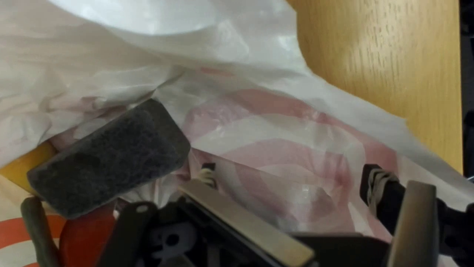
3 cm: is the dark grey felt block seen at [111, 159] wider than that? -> yep
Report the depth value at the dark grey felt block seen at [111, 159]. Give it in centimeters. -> about 19.1 cm
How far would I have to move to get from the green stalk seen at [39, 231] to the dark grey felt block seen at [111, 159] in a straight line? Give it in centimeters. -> about 8.9 cm
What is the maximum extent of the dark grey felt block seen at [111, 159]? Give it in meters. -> about 0.118 m
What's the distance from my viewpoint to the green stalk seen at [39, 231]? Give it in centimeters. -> about 21.0 cm
